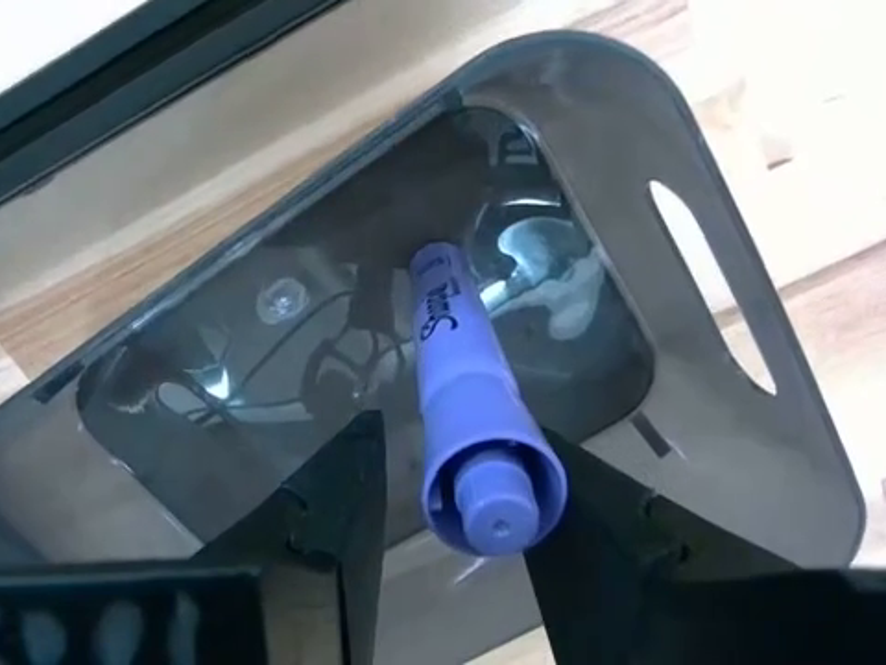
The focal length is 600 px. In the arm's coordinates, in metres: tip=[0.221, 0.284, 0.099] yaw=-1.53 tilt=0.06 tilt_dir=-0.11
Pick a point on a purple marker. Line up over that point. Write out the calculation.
Purple marker: at (449, 351)
Where the gripper would land: (455, 442)
Gap right in the image ≈ -0.001 m
Gap up in the image ≈ 0.017 m
Image right, in the arm's axes = (cos(yaw), sin(yaw)) = (cos(-1.53), sin(-1.53)) = (0.041, -0.999)
Image up, in the arm's axes = (-sin(yaw), cos(yaw)) = (0.999, 0.041)
Move = gap right · image right + gap up · image up = -0.001 · (0.041, -0.999) + 0.017 · (0.999, 0.041) = (0.017, 0.002) m
Target = tip + move = (0.221, 0.284) + (0.017, 0.002) = (0.238, 0.286) m
Distance to move = √(0.017² + 0.002²) = 0.017 m
Lined up before the move (within 0.02 m)? 0.017 < 0.02, so yes
